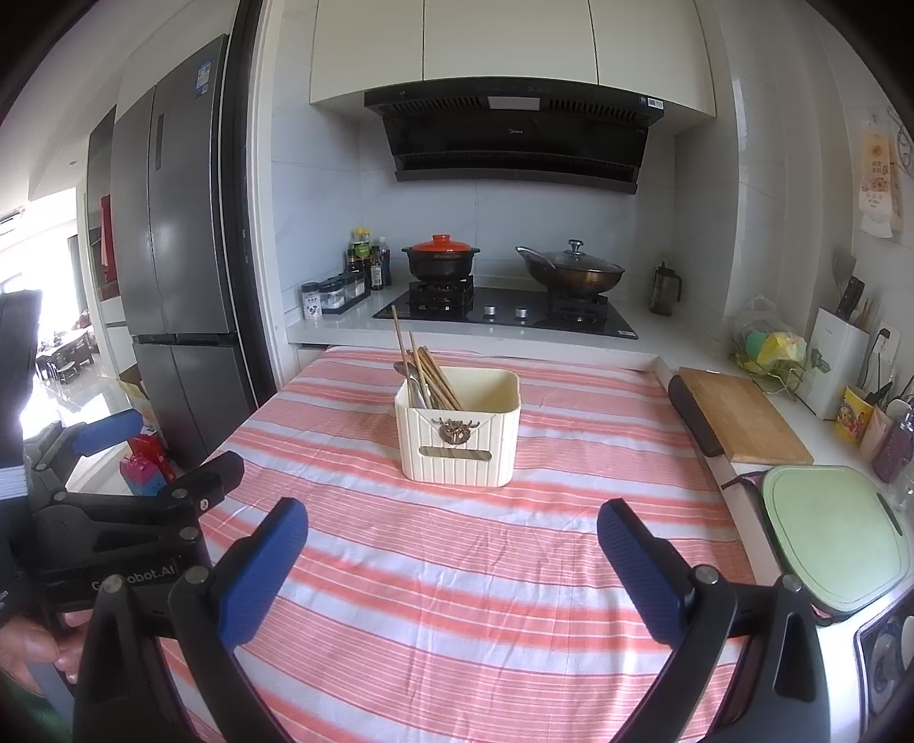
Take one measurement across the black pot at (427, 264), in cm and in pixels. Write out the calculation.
Real size: about 19.9 cm
Edges: (409, 264), (472, 264)
Size in pixels = 472 - 409 = 63 px
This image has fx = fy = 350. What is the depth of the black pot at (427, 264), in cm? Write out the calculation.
Distance from the camera = focal length * real size / size in pixels = 350 * 19.9 / 63 = 110.6 cm
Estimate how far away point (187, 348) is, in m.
1.019
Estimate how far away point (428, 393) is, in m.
0.521
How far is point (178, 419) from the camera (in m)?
1.242
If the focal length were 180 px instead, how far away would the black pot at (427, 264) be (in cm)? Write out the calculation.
Distance from the camera = focal length * real size / size in pixels = 180 * 19.9 / 63 = 56.9 cm
